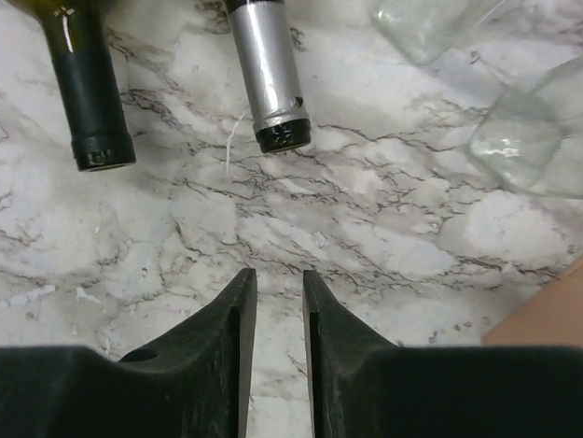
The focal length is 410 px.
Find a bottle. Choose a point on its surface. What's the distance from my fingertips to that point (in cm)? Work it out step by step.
Where the fingertips would meet: pixel (281, 278), depth: about 14.9 cm
Bottle: pixel (265, 65), depth: about 19.4 cm
Forward = object depth - fingertip depth = 19.4 - 14.9 = 4.5 cm
Right of the fingertips: about -1.0 cm
Down from the fingertips: about -9.6 cm
Straight-line distance = sqrt(forward^2 + right^2 + down^2) = sqrt(4.5^2 + (-1.0)^2 + (-9.6)^2) = 10.6 cm
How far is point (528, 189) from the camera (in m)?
0.254
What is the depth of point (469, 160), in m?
0.253
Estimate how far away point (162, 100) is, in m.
0.249
